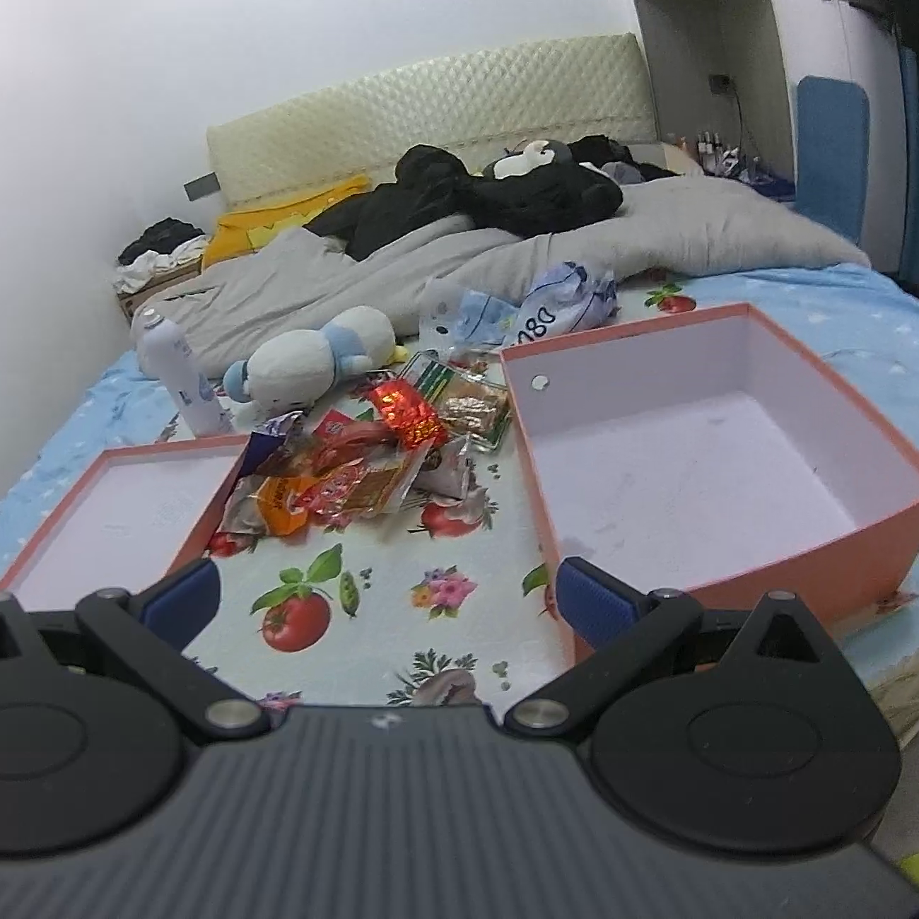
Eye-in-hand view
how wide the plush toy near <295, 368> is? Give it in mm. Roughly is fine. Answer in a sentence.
For the plush toy near <295, 368>, the width is 99 mm.
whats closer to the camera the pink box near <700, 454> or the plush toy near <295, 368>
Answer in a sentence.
Of the pink box near <700, 454> and the plush toy near <295, 368>, nearest the camera position is the pink box.
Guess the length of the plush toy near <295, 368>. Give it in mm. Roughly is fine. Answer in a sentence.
Measured end to end, the plush toy near <295, 368> is approximately 264 mm.
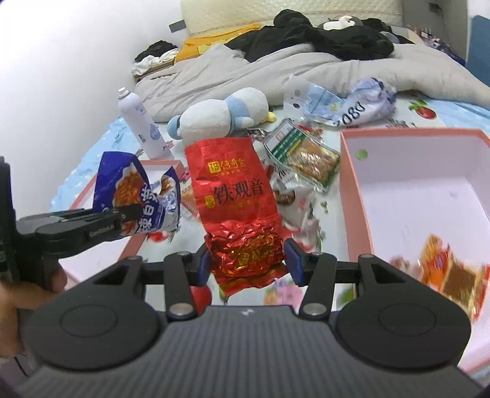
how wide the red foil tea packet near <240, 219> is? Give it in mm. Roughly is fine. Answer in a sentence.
For the red foil tea packet near <240, 219>, the width is 48 mm.
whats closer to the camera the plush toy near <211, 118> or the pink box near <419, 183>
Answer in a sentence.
Of the plush toy near <211, 118> and the pink box near <419, 183>, nearest the camera position is the pink box.
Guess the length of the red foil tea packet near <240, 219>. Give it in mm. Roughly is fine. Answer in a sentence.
Measured end to end, the red foil tea packet near <240, 219> is approximately 86 mm.
